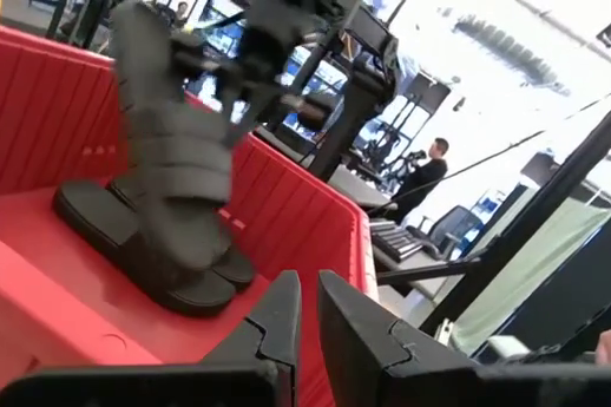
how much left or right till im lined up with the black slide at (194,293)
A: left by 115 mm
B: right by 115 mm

A: left by 115 mm

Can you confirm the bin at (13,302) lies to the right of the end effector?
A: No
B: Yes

A: No

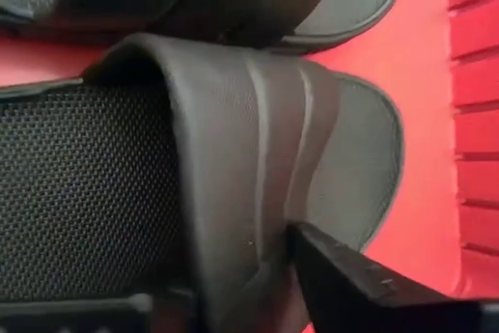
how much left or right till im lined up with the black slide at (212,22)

left by 15 mm

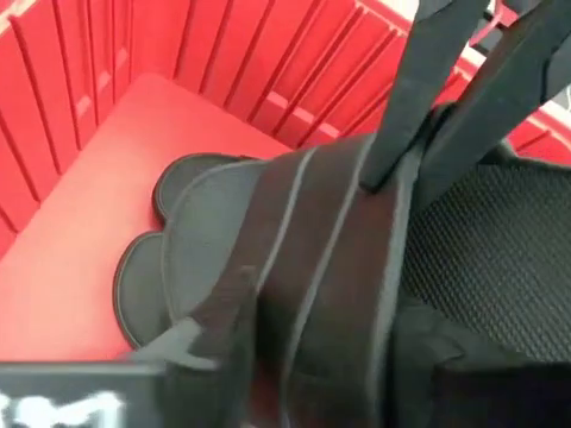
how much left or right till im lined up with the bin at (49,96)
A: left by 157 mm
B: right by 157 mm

A: left by 157 mm

